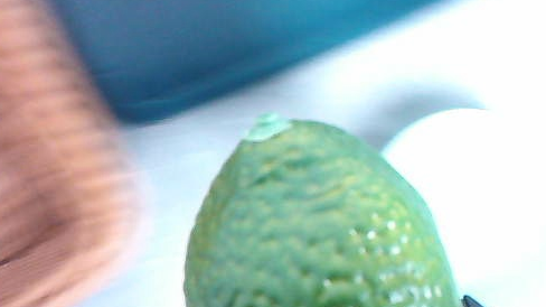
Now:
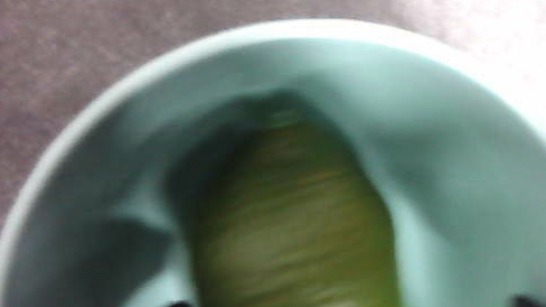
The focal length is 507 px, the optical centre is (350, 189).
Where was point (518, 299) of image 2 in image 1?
on the gripper
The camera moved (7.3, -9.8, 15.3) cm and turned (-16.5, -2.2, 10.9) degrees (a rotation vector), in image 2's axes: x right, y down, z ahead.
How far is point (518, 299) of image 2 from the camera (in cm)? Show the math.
In image 1: it moves with the camera, so can't triangulate
Depth: about 12.0 cm
